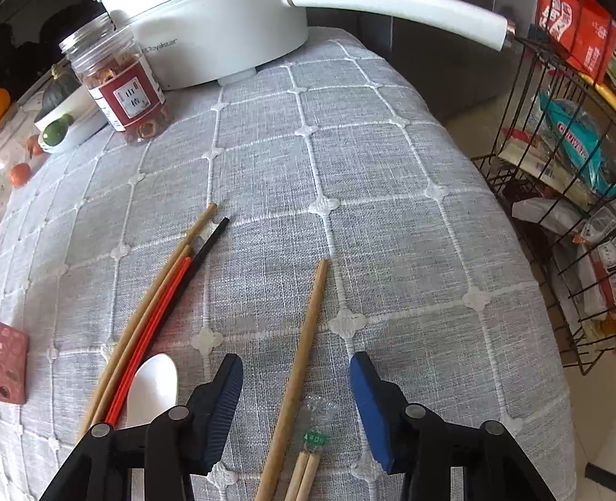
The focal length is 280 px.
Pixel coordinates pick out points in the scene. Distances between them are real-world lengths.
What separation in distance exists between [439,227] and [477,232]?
0.026 meters

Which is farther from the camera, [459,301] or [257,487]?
[459,301]

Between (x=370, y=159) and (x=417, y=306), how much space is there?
3.98 inches

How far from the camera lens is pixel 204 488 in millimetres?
91

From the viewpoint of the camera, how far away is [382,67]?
0.805 feet

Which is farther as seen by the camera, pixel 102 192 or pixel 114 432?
pixel 102 192

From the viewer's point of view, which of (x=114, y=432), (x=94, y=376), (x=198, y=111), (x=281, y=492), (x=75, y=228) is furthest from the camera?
(x=198, y=111)

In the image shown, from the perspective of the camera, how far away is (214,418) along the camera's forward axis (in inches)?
2.75

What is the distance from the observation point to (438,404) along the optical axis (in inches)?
4.06

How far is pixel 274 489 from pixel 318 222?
0.142 meters

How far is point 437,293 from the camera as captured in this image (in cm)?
13.0

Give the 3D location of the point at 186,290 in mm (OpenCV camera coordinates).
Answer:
(-69, 21, 146)

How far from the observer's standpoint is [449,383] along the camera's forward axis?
0.352 feet

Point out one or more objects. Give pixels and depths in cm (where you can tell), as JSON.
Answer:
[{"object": "long wooden chopstick", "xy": [296, 378], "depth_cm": 11.6}, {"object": "white pot", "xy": [215, 32]}, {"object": "jar", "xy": [125, 90], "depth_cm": 17.0}, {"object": "spoon", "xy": [155, 389], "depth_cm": 10.7}]

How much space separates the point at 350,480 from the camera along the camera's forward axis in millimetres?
90

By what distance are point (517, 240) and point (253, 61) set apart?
0.285m

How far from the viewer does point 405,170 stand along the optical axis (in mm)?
169

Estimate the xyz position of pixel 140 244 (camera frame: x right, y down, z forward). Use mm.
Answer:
(-114, -8, 165)
